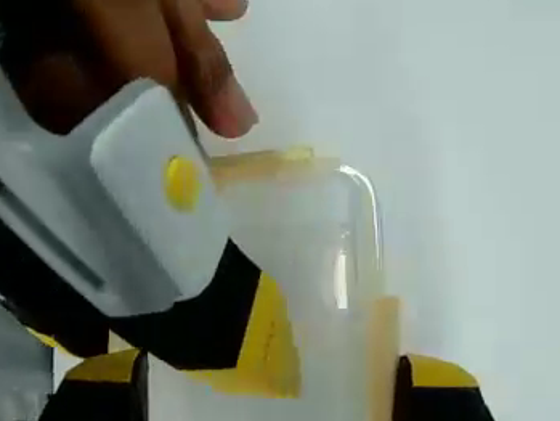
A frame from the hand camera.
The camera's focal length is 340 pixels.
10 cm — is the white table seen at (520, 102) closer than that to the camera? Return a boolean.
False
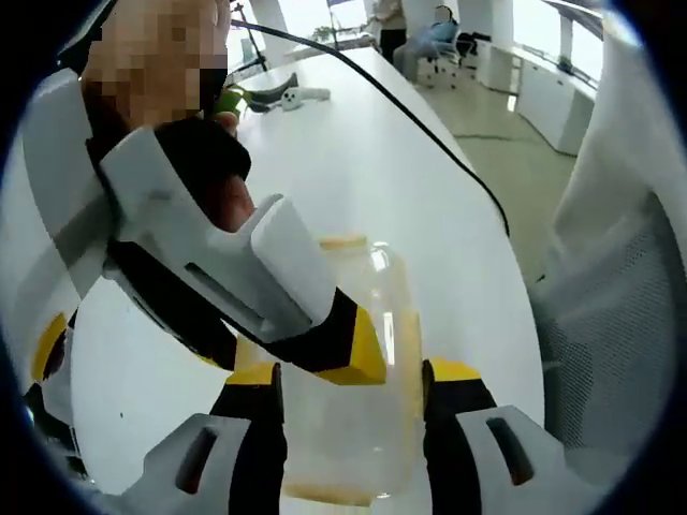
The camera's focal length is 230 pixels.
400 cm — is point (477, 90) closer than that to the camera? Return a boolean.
True
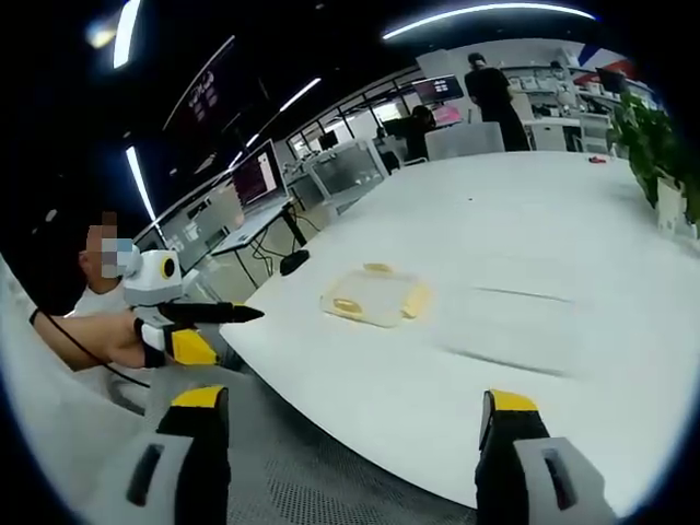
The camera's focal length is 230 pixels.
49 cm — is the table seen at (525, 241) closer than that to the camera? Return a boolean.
True
